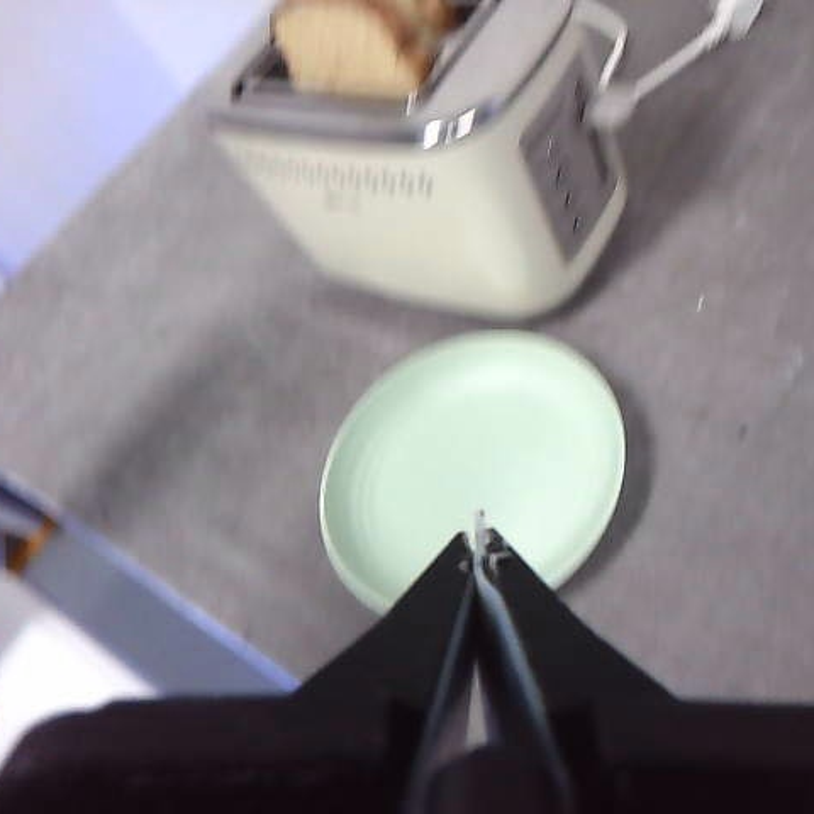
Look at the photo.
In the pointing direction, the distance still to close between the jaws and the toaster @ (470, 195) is 326 mm.
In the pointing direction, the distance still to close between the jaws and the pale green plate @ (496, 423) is 348 mm.
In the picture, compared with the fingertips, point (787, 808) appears lower.
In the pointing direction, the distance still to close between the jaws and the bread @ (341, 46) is 372 mm.
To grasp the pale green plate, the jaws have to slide right.
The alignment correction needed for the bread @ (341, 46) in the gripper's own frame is 78 mm to the left and 105 mm up.
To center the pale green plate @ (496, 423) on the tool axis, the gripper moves 13 mm to the right and 121 mm down.
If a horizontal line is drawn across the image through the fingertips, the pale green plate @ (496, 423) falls above it.
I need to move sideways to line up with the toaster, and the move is 3 mm to the left.
